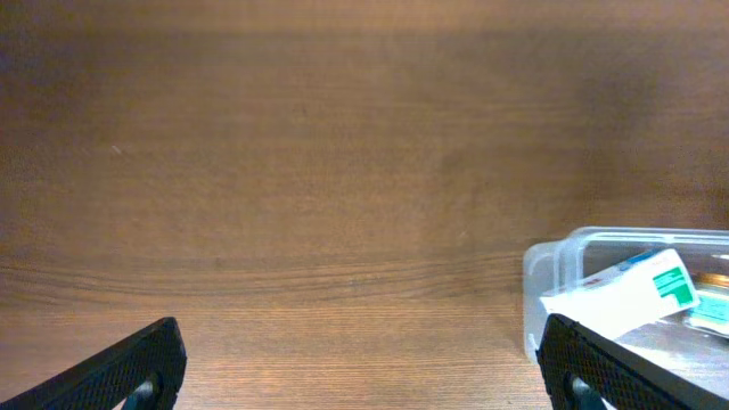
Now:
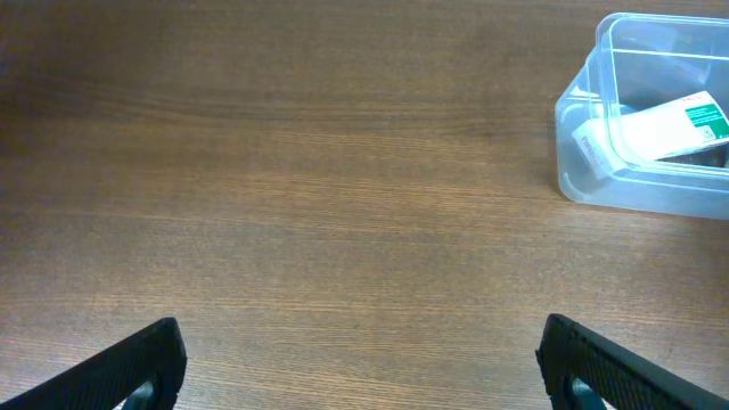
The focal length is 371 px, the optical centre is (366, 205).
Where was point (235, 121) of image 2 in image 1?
[185, 299]
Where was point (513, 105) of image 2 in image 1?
[480, 256]
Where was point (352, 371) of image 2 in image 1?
out of view
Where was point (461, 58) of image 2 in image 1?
[426, 200]
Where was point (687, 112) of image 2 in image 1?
[654, 280]
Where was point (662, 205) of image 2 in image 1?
hidden
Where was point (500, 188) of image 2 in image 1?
[467, 355]
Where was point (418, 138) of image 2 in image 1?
[383, 305]
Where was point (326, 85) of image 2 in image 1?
[280, 247]
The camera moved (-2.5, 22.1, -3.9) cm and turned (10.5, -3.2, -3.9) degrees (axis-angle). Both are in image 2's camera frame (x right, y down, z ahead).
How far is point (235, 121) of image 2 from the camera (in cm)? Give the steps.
Same point in image 1: (185, 299)
Lens distortion: small
With the camera's turn undone = (185, 299) rotated by (-10.5, 3.2, 3.9) degrees = (191, 359)
Shift in y = 359 − 121 = 238 px
Pixels from centre = 359 − 205 = 154 px
Depth = (focal length × move down − pixels from centre × move ahead) ÷ shift = (371 × 22.1 − 154 × (-3.9)) ÷ 238 = (8199.1 − (-600.6)) ÷ 238 = 8799.7 ÷ 238 = 37.0 cm
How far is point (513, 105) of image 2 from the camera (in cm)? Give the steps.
Same point in image 1: (480, 256)
Lens distortion: small
With the camera's turn undone = (480, 256) rotated by (-10.5, 3.2, 3.9) degrees = (503, 339)
Shift in y = 339 − 105 = 234 px
Pixels from centre = 339 − 205 = 134 px
Depth = (focal length × move down − pixels from centre × move ahead) ÷ shift = (371 × 22.1 − 134 × (-3.9)) ÷ 234 = (8199.1 − (-522.6)) ÷ 234 = 8721.7 ÷ 234 = 37.3 cm
